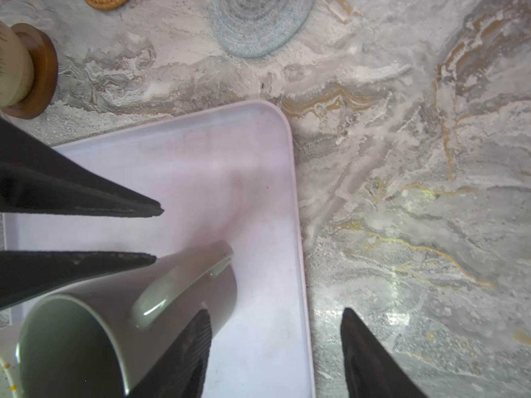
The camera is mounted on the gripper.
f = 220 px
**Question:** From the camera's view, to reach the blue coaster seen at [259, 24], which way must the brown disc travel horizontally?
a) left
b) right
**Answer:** b

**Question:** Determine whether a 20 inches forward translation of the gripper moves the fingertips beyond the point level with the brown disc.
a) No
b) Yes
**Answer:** b

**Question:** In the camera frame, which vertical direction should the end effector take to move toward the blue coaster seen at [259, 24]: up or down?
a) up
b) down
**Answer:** a

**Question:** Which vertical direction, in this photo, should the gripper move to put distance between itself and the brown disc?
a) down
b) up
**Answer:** a

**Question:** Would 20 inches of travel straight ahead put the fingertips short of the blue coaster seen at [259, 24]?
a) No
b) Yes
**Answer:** a

